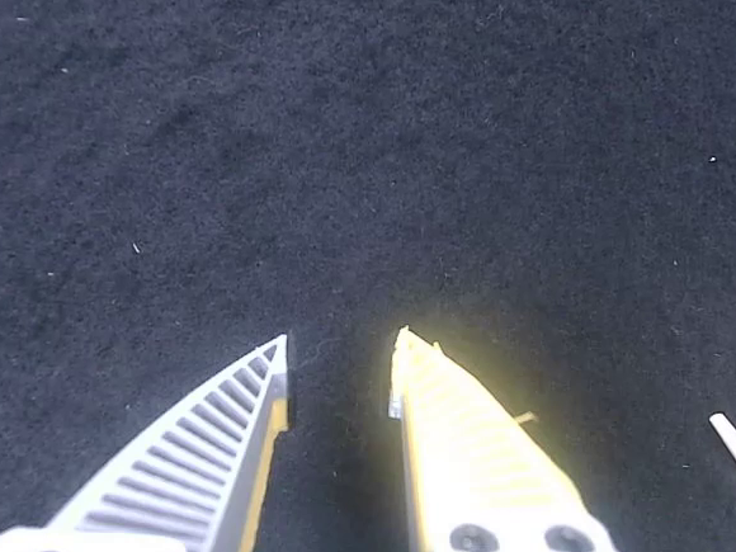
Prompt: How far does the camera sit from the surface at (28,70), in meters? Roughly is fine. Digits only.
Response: 0.16

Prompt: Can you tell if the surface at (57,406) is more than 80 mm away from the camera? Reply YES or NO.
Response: YES

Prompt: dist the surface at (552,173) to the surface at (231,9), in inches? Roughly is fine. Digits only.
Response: 4

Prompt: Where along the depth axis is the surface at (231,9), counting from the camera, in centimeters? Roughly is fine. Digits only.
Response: 17

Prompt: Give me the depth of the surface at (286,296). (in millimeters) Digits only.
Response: 159

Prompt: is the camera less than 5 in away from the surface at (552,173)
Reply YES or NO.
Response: NO

